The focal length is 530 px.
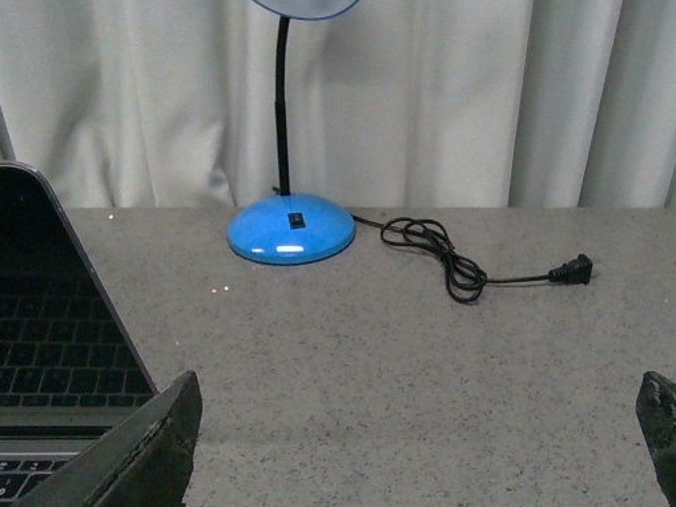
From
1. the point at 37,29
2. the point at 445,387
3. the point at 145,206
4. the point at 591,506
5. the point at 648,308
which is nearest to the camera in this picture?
the point at 591,506

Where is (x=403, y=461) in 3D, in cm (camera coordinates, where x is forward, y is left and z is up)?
(33.3, -4.2, -13.3)

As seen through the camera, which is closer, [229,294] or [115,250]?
[229,294]

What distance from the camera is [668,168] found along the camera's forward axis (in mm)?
641

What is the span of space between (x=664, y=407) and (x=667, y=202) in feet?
2.306

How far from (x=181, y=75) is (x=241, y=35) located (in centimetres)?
8.0

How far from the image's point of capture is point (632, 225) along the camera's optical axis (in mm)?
617

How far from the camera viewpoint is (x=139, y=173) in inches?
26.78

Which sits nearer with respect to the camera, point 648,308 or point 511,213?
point 648,308

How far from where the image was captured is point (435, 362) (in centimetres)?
41.5

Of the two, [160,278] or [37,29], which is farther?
[37,29]

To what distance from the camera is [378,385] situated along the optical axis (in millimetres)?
395

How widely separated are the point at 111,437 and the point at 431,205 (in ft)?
2.073

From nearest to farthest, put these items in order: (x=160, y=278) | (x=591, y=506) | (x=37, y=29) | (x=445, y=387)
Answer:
(x=591, y=506) → (x=445, y=387) → (x=160, y=278) → (x=37, y=29)

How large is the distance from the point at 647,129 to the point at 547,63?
0.154 meters

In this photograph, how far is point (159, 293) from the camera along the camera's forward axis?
1.701 feet

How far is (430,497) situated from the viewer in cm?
30.9

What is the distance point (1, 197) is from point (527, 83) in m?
0.561

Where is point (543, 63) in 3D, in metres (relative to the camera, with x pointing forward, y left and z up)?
(0.600, -0.236, 0.219)

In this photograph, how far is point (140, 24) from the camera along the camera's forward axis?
570 millimetres

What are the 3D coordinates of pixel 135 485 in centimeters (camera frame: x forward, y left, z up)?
(7.7, 2.9, -3.3)

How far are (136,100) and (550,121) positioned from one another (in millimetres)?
490

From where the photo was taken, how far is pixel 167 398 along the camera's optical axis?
0.085 m
